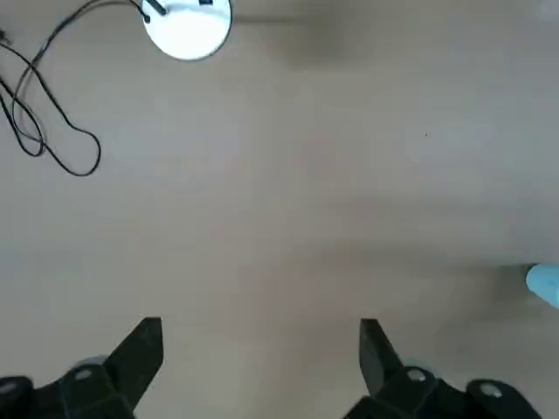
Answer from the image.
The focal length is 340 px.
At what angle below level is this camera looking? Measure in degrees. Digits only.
83

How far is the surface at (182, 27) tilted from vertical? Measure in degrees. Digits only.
79

